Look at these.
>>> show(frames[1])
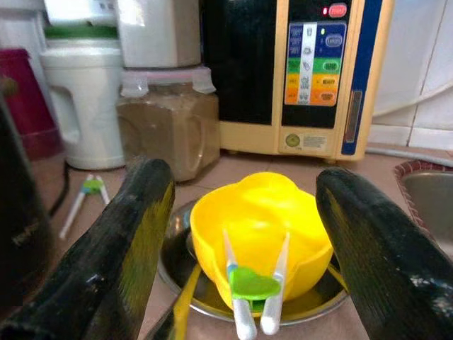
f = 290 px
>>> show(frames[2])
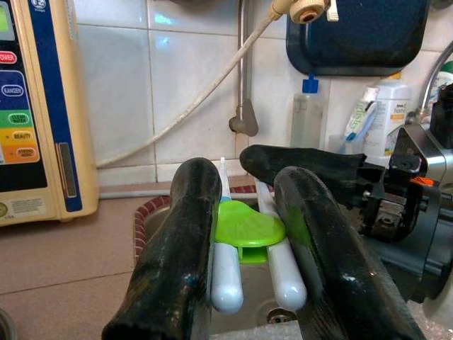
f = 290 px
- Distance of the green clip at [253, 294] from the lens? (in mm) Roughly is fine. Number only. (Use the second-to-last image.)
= 140
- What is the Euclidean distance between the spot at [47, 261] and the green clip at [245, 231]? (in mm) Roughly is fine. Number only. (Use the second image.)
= 308
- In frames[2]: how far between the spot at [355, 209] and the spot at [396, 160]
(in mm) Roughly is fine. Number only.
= 34
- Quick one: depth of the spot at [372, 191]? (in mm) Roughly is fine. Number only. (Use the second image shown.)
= 133
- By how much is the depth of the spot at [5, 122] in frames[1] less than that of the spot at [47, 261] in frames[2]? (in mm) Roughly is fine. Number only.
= 106
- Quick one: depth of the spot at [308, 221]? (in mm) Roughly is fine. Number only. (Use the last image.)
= 69
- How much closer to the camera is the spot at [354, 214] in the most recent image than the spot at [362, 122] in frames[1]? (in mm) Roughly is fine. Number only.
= 237
